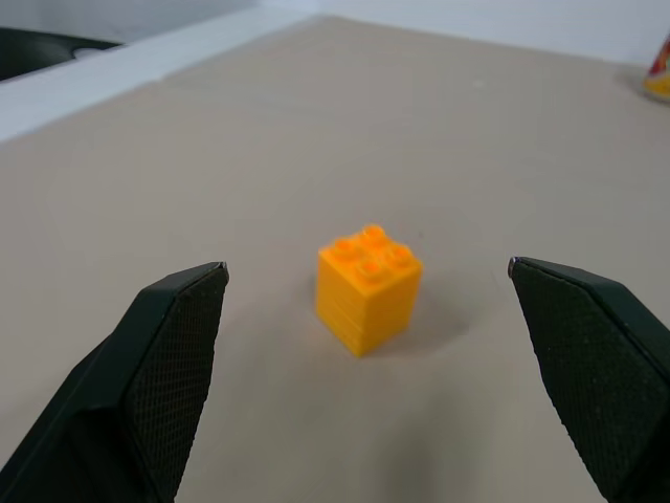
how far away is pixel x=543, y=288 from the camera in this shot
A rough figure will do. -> Approximately 0.09 meters.
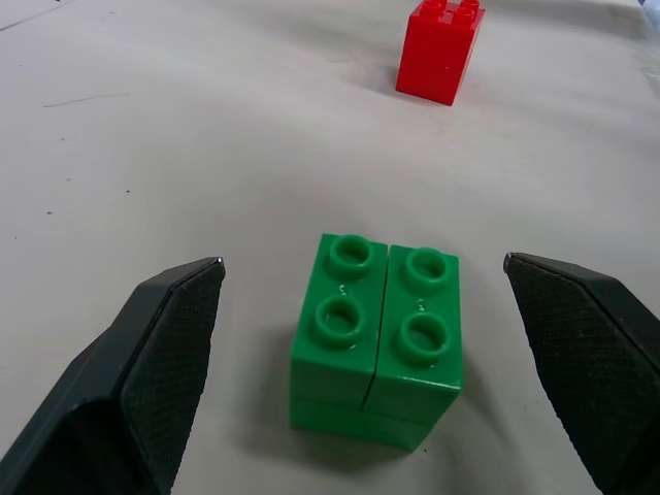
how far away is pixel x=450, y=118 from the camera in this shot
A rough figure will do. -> Approximately 0.20 meters.
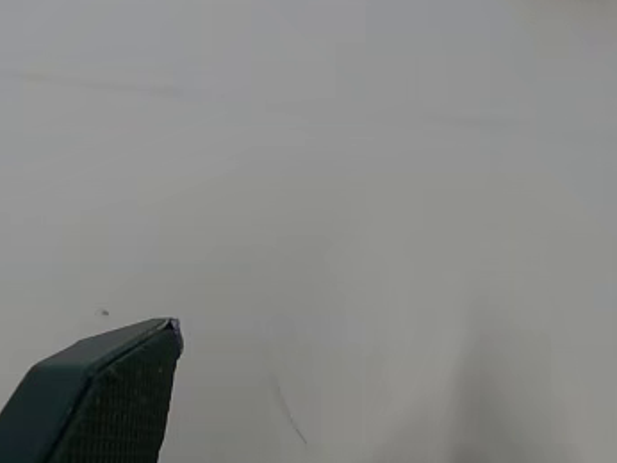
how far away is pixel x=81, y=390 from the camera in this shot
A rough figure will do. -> Approximately 0.07 meters.
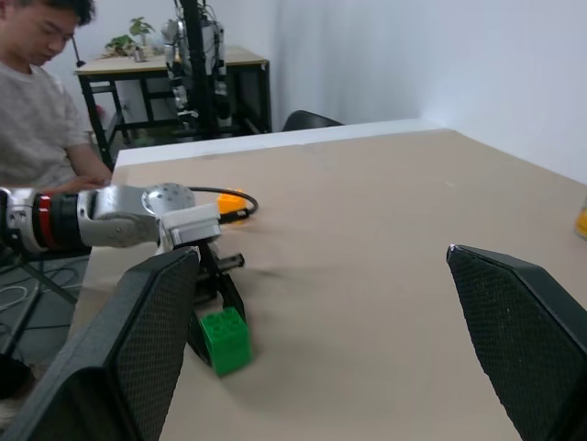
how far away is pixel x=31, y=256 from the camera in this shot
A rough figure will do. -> Approximately 0.37 meters.
